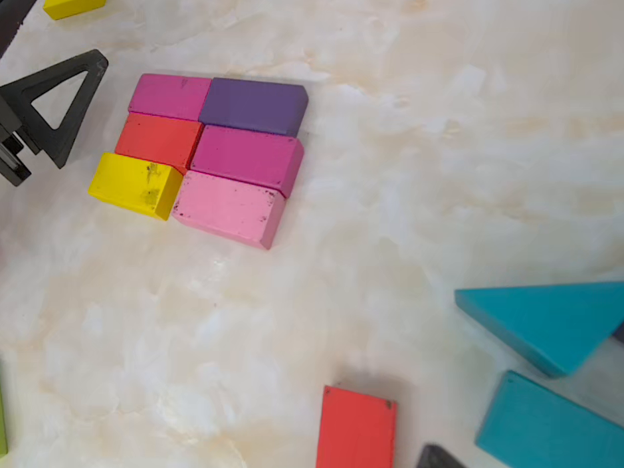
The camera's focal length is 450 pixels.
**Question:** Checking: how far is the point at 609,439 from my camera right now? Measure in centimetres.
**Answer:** around 18 cm

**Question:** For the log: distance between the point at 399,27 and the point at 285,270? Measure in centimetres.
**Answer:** around 14 cm

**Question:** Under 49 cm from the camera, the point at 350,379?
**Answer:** yes

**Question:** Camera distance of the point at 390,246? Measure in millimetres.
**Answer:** around 234 mm

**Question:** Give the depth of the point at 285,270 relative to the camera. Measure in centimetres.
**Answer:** around 24 cm

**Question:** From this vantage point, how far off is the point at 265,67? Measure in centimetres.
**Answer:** around 29 cm

